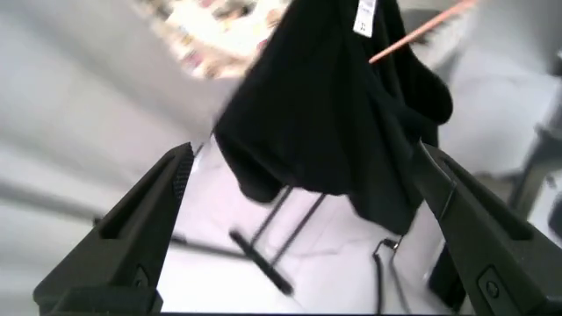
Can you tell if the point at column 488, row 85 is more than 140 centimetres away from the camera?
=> no
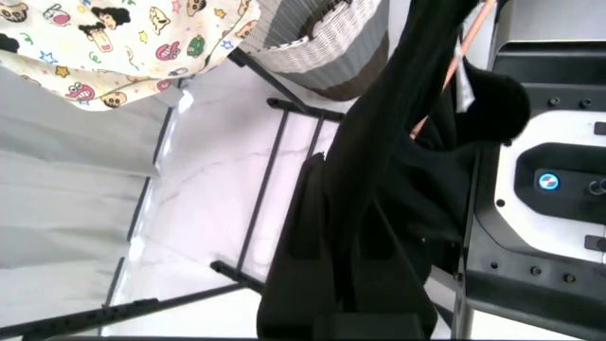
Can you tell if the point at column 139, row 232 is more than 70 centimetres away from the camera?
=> yes
